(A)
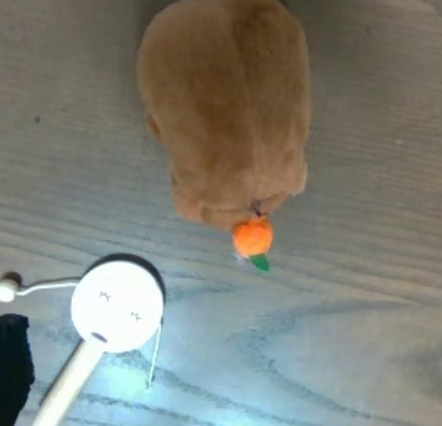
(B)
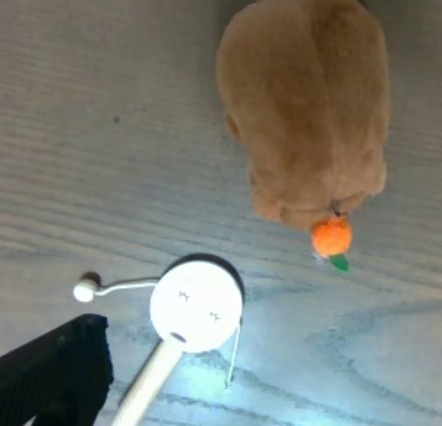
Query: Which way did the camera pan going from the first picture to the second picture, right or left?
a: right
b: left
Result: b
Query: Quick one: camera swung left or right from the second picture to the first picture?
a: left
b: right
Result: b
